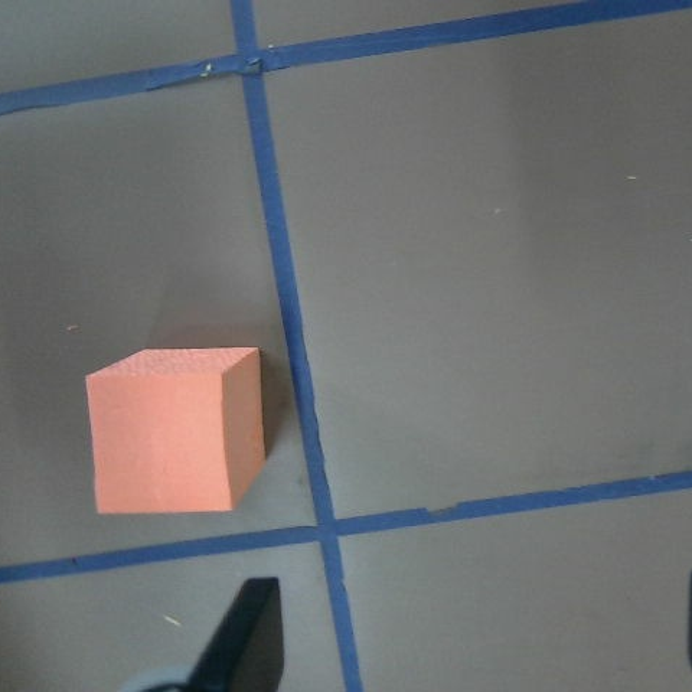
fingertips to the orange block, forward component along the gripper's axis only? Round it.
12 centimetres.
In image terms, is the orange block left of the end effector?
Yes.
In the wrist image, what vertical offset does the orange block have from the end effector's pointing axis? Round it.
Up by 1 centimetre.
